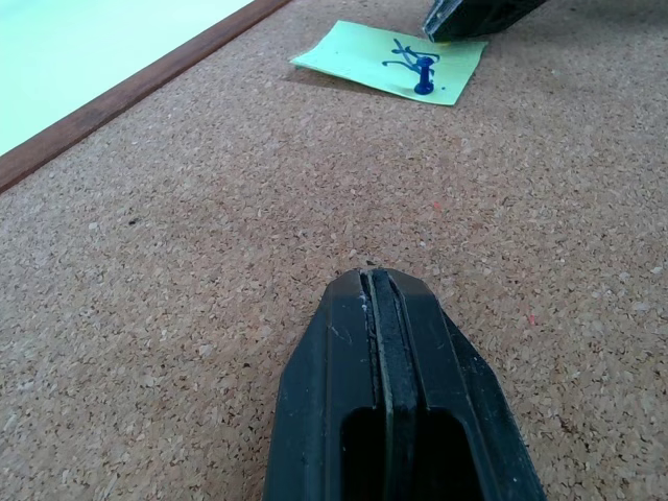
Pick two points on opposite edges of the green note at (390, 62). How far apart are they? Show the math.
True size ≈ 7.6 cm
Edge pixels: (311, 51), (471, 74)
Apparent size = √((471 - 311)² + (74 - 51)²) = 162 px
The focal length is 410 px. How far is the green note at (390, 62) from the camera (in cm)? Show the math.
Depth = focal length × true size / apparent size = 410 × 7.6 / 162 = 19.2 cm
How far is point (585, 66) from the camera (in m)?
0.173
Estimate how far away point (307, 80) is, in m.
0.183
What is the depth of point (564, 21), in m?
0.199
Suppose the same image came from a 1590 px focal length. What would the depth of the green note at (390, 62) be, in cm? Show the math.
Depth = focal length × true size / apparent size = 1590 × 7.6 / 162 = 74.6 cm
